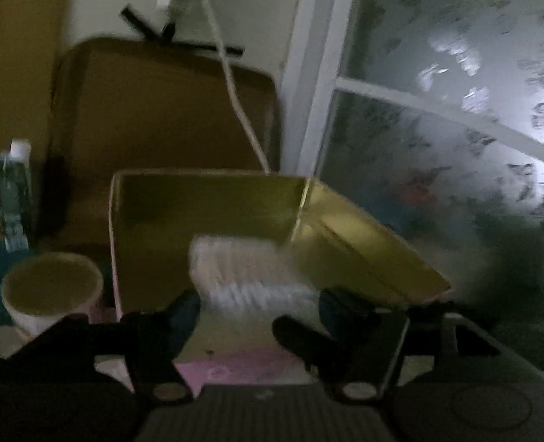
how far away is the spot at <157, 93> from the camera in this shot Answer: About 15.4 in.
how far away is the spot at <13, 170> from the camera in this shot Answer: About 10.7 in.
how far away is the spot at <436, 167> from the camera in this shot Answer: About 17.0 in.
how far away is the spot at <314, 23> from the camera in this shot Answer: About 19.6 in.
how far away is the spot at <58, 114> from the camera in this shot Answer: About 12.8 in.
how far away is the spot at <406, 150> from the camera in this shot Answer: About 18.3 in.
